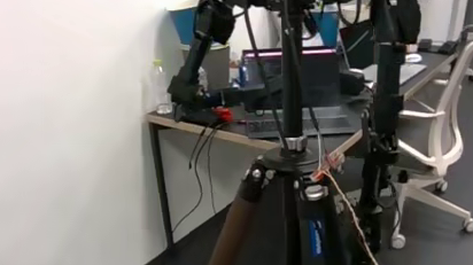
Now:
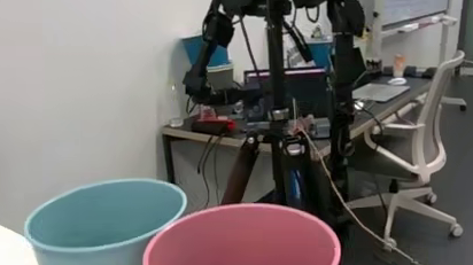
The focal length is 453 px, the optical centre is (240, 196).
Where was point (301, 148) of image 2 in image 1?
[323, 191]
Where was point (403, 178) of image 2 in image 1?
[416, 170]
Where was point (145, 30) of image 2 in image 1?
[126, 1]
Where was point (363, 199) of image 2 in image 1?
hidden
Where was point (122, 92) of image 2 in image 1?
[100, 76]
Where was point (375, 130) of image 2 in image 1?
hidden
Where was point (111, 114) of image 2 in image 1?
[88, 102]
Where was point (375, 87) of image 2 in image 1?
hidden
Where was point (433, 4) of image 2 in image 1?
out of view
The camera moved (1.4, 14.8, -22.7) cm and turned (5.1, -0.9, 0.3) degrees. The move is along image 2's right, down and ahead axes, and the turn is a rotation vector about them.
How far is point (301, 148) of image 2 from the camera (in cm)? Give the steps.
In image 1: (323, 191)
Lens distortion: small
Corrected for the turn = (323, 191) rotated by (-5.1, 0.9, -0.3) degrees = (331, 231)
Parallax in y = 231 - 148 = 83 px
Pixels from centre = 231 - 196 = 35 px
Depth = (focal length * move down - pixels from centre * move ahead) / parallax = (453 * 14.8 - 35 * (-22.7)) / 83 = (6704.4 - (-794.5)) / 83 = 7498.9 / 83 = 90.3 cm
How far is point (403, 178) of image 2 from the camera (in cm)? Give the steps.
In image 1: (416, 170)
Lens distortion: small
Corrected for the turn = (416, 170) rotated by (-5.1, 0.9, -0.3) degrees = (424, 209)
Parallax in y = 209 - 178 = 31 px
Pixels from centre = 209 - 196 = 13 px
Depth = (focal length * move down - pixels from centre * move ahead) / parallax = (453 * 14.8 - 13 * (-22.7)) / 31 = (6704.4 - (-295.1)) / 31 = 6999.5 / 31 = 225.8 cm
